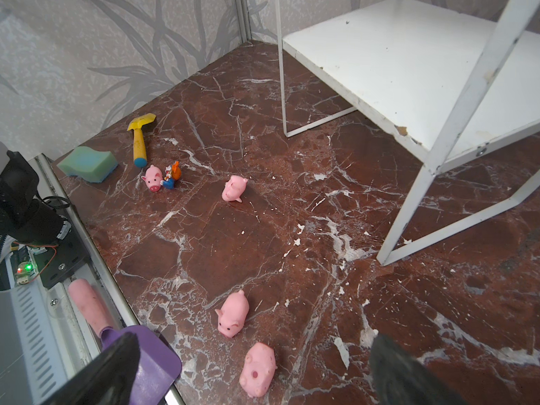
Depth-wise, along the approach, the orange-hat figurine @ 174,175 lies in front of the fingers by 35.9 centimeters.
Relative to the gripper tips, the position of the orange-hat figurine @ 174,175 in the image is higher.
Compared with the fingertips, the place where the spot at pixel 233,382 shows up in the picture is lower.
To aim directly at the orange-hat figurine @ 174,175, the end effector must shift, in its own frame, down.
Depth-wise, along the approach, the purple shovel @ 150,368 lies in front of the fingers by 9.9 centimeters.
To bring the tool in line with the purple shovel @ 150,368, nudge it left.
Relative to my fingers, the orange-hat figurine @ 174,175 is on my left.
